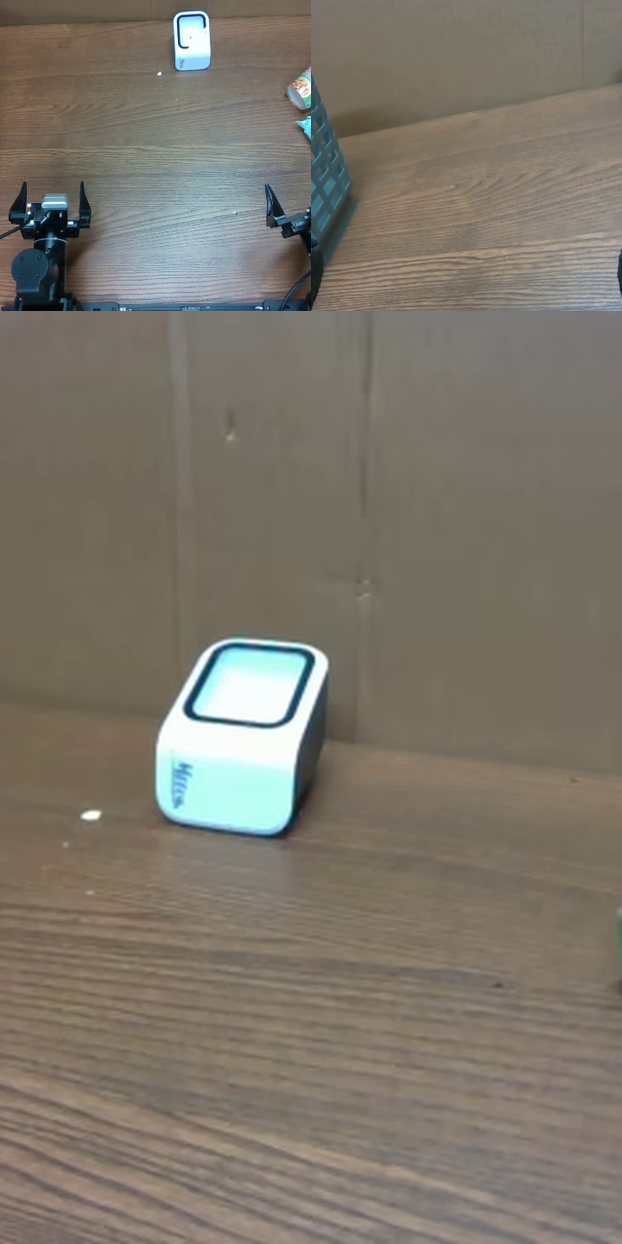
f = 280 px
Guess how far point <446, 250> is from the lens.
(A) 45.6 cm (B) 31.0 cm
Answer: (B) 31.0 cm
Depth order question: does point <475, 288> come after point <449, 182> going away from the camera?
(A) Yes (B) No
Answer: (B) No
From the camera, how far is point <359, 227>?
(A) 18.1 cm (B) 78.1 cm (C) 162.1 cm (D) 37.6 cm
Answer: (D) 37.6 cm
